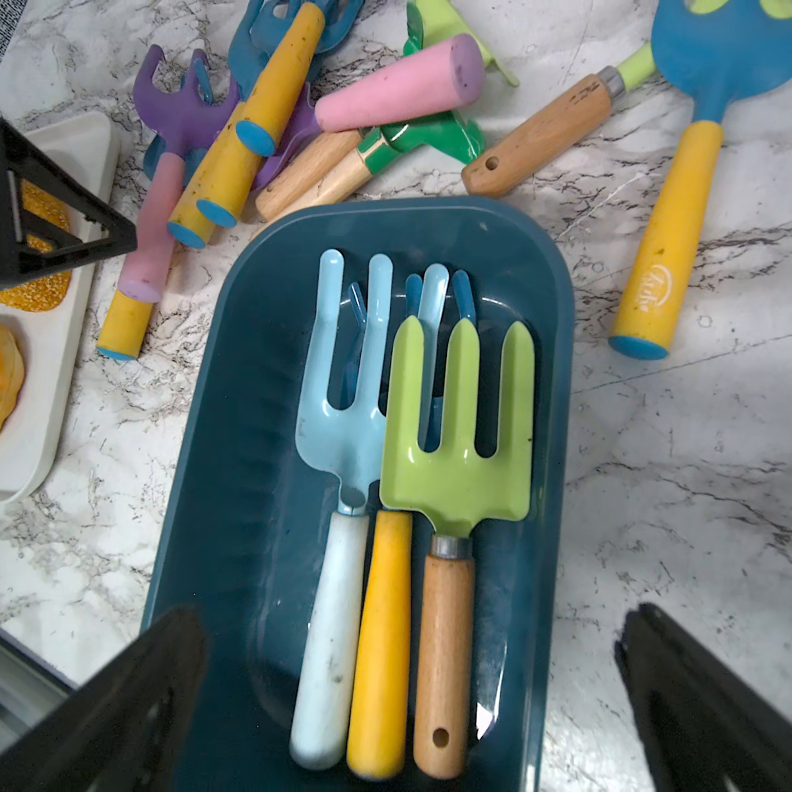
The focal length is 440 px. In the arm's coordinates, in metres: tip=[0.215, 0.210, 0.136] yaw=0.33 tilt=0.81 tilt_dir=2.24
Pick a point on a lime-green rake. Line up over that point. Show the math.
Lime-green rake: at (457, 485)
Going straight down, the gripper lands at: (500, 577)
Gap right in the image ≈ -0.015 m
Gap up in the image ≈ 0.038 m
Image right, in the arm's axes = (cos(yaw), sin(yaw)) = (cos(0.33), sin(0.33)) = (0.946, 0.324)
Image up, in the arm's axes = (-sin(yaw), cos(yaw)) = (-0.324, 0.946)
Move = gap right × image right + gap up × image up = -0.015 × (0.946, 0.324) + 0.038 × (-0.324, 0.946) = (-0.027, 0.031) m
Target = tip + move = (0.215, 0.210) + (-0.027, 0.031) = (0.188, 0.241) m
Distance to move = √((-0.027)² + 0.031²) = 0.041 m
Lined up before the move (within 0.02 m)? 0.041 ≥ 0.02, so no
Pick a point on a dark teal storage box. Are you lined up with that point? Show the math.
Dark teal storage box: at (250, 504)
Going straight down, the gripper lands at: (500, 577)
Gap right in the image ≈ -0.127 m
Gap up in the image ≈ 0.030 m
Image right, in the arm's axes = (cos(yaw), sin(yaw)) = (cos(0.33), sin(0.33)) = (0.946, 0.324)
Image up, in the arm's axes = (-sin(yaw), cos(yaw)) = (-0.324, 0.946)
Move = gap right × image right + gap up × image up = -0.127 × (0.946, 0.324) + 0.030 × (-0.324, 0.946) = (-0.130, -0.013) m
Target = tip + move = (0.215, 0.210) + (-0.130, -0.013) = (0.085, 0.197) m
Distance to move = √((-0.130)² + (-0.013)²) = 0.131 m
Lined up (within 0.02 m)? 0.131 ≥ 0.02, so no
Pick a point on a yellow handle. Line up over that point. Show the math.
Yellow handle: at (650, 306)
Going straight down, the gripper lands at: (500, 577)
Gap right in the image ≈ 0.074 m
Gap up in the image ≈ 0.108 m
Image right, in the arm's axes = (cos(yaw), sin(yaw)) = (cos(0.33), sin(0.33)) = (0.946, 0.324)
Image up, in the arm's axes = (-sin(yaw), cos(yaw)) = (-0.324, 0.946)
Move = gap right × image right + gap up × image up = 0.074 × (0.946, 0.324) + 0.108 × (-0.324, 0.946) = (0.035, 0.126) m
Target = tip + move = (0.215, 0.210) + (0.035, 0.126) = (0.250, 0.336) m
Distance to move = √(0.035² + 0.126²) = 0.131 m
Lined up before the move (within 0.02 m)? 0.131 ≥ 0.02, so no
